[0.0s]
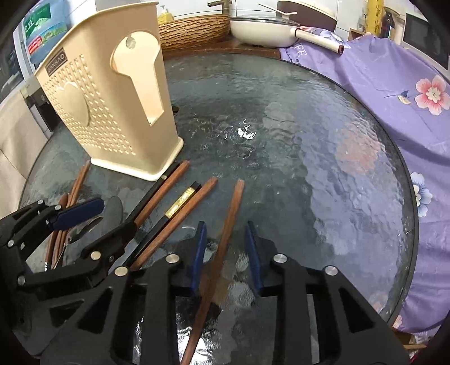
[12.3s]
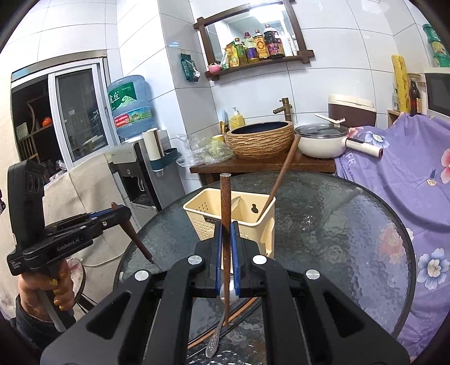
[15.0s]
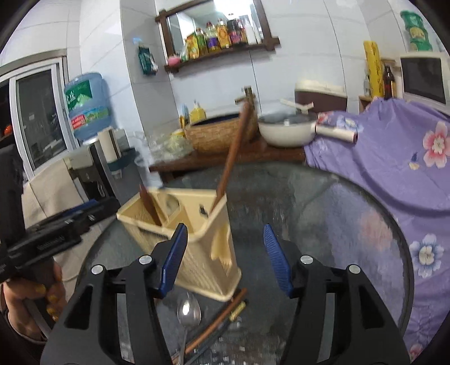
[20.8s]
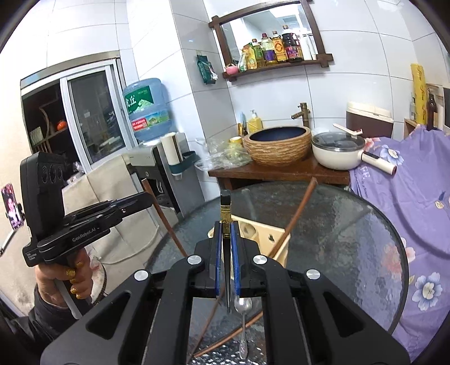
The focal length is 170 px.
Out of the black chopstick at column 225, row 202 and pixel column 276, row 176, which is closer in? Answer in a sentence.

Between the black chopstick at column 225, row 202 and pixel column 276, row 176, the one closer to the camera is the black chopstick at column 225, row 202.

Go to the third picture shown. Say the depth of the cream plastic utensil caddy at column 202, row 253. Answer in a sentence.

Relative to the camera, the cream plastic utensil caddy at column 202, row 253 sits at a depth of 15.6 centimetres.

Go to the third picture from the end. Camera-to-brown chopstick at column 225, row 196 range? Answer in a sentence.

From the lens, the brown chopstick at column 225, row 196 is about 11.7 centimetres away.

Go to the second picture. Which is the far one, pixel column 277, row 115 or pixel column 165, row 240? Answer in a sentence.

Looking at pixel column 277, row 115 and pixel column 165, row 240, the one further back is pixel column 277, row 115.

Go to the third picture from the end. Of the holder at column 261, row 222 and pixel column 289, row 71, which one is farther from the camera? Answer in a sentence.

When pixel column 289, row 71 and the holder at column 261, row 222 are compared by camera distance, the farther is pixel column 289, row 71.

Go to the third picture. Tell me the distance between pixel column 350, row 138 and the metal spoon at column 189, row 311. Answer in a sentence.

The 3D distance between pixel column 350, row 138 and the metal spoon at column 189, row 311 comes to 67.9 centimetres.

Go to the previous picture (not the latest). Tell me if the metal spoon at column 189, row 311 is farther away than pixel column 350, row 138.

no

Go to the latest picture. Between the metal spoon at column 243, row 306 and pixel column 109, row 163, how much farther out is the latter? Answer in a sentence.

The depth of pixel column 109, row 163 exceeds that of the metal spoon at column 243, row 306 by 69.0 centimetres.

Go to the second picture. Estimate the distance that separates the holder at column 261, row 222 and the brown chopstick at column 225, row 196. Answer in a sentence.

As the crow flies, the holder at column 261, row 222 to the brown chopstick at column 225, row 196 is 12.0 centimetres.

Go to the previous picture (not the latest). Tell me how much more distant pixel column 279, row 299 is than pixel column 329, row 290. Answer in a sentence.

Compared with pixel column 329, row 290, pixel column 279, row 299 is farther from the lens by 14.3 centimetres.

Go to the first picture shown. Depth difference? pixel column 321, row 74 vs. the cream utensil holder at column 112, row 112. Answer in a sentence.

The camera's distance to pixel column 321, row 74 is greater than its distance to the cream utensil holder at column 112, row 112 by 23.6 centimetres.

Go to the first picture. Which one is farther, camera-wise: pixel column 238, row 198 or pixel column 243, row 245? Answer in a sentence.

Comparing pixel column 243, row 245 and pixel column 238, row 198, the more distant object is pixel column 238, row 198.

